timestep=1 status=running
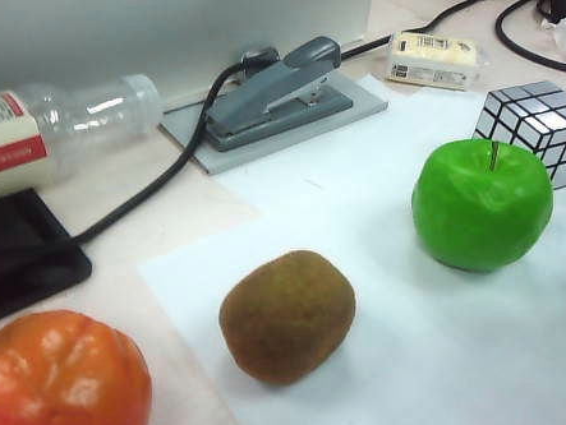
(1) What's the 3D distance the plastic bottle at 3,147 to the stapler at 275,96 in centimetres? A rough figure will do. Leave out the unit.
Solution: 19
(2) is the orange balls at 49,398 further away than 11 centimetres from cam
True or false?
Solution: True.
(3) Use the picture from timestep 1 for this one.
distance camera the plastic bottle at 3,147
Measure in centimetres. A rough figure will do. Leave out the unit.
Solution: 35
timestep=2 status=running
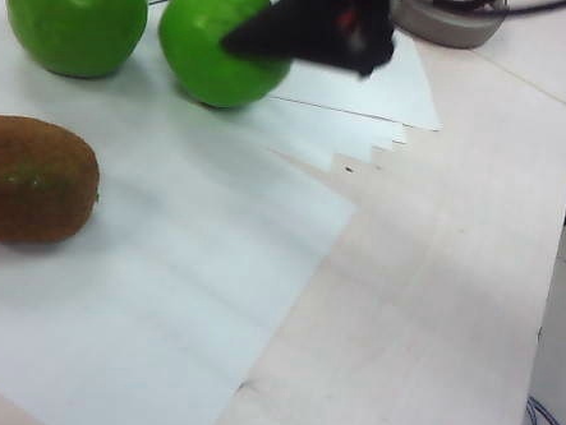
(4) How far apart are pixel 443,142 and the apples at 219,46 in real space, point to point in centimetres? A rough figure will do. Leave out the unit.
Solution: 20
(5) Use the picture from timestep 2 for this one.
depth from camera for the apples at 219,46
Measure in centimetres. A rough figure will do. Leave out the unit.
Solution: 33
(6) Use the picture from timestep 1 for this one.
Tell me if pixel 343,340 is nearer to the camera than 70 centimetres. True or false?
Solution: True.
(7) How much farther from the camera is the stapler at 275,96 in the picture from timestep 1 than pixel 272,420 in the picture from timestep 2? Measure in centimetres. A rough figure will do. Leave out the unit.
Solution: 18
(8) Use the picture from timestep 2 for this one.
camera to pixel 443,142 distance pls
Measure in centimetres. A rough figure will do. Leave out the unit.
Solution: 44
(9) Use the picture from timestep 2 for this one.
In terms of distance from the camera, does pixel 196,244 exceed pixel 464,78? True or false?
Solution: False.
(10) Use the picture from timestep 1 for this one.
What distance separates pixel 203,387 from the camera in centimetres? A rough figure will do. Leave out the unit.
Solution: 29
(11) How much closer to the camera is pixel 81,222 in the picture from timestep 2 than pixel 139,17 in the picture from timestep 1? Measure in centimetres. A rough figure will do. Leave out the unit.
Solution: 15
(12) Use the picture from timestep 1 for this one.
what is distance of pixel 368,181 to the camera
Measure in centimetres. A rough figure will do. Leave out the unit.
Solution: 43
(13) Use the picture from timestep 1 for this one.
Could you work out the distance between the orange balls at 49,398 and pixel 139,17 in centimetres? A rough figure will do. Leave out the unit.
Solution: 31
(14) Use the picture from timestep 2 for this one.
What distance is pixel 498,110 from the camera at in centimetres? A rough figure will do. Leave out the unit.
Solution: 49
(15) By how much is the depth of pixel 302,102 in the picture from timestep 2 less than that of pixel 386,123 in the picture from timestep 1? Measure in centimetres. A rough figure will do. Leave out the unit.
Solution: 7
